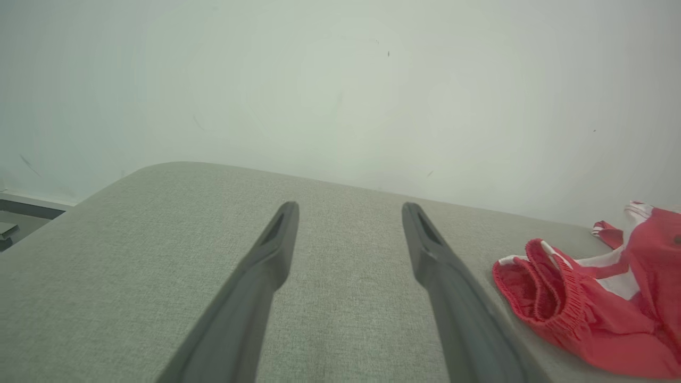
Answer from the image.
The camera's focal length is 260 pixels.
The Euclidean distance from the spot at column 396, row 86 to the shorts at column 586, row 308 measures 50.8 centimetres.
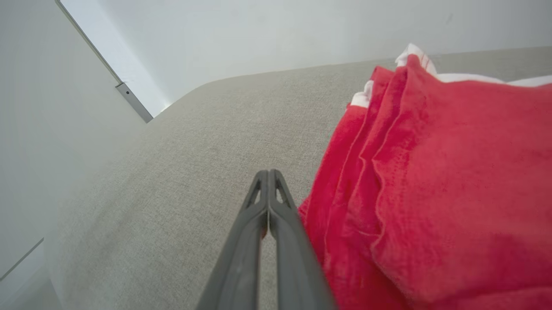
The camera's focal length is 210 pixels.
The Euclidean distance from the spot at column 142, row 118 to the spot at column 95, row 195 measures 81.8 centimetres.
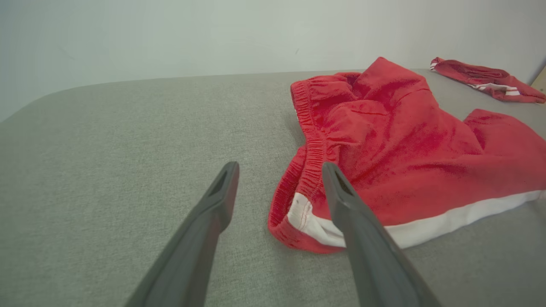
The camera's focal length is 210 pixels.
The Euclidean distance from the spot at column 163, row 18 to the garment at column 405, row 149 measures 58.5 centimetres.
